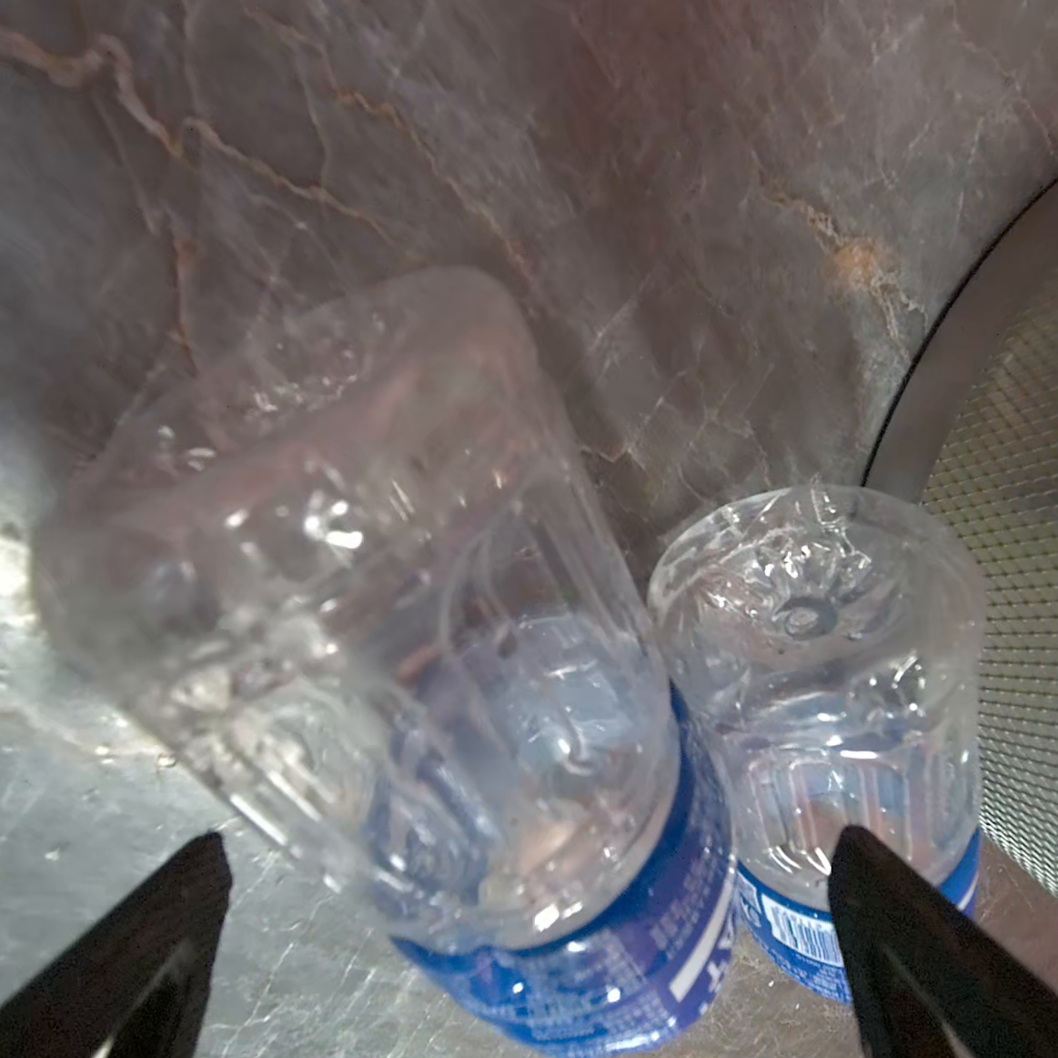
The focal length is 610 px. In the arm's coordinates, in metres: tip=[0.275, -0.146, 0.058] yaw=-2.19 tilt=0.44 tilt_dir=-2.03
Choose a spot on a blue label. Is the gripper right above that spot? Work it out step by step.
Blue label: pixel (592, 994)
Going straight down, the gripper lands at: (522, 869)
Offset right in the image ≈ 0.007 m
Offset up in the image ≈ -0.016 m
Image right, in the arm's axes = (cos(yaw), sin(yaw)) = (cos(-2.19), sin(-2.19)) = (-0.580, -0.814)
Image up, in the arm's axes = (-sin(yaw), cos(yaw)) = (0.814, -0.580)
Move = offset right · image right + offset up · image up = 0.007 · (-0.580, -0.814) + (-0.016) · (0.814, -0.580) = (-0.017, 0.004) m
New position = tip + move = (0.275, -0.146) + (-0.017, 0.004) = (0.258, -0.142) m
Distance to move = √((-0.017)² + 0.004²) = 0.017 m
Lined up (within 0.02 m)? 0.017 < 0.02, so yes
